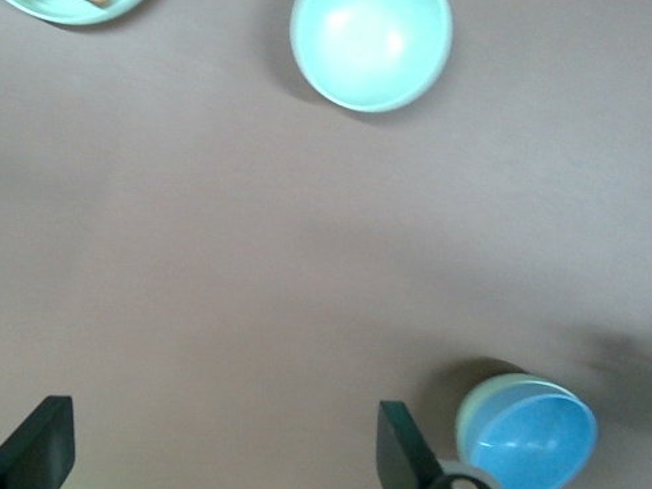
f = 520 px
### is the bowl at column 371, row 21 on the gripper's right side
Yes

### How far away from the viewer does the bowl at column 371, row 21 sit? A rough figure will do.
Roughly 49 cm.

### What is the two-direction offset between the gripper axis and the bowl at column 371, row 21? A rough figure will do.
Right: 12 cm / up: 23 cm.

